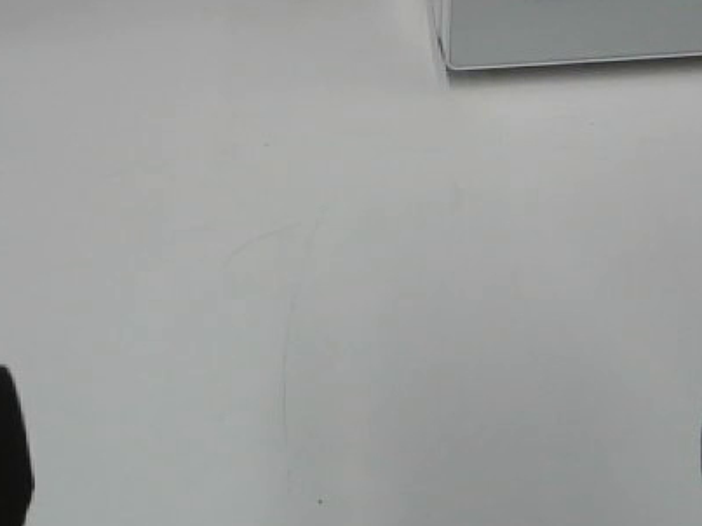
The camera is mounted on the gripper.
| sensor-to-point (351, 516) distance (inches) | 14.8 |
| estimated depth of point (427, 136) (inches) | 20.0 |
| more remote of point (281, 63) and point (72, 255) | point (281, 63) |
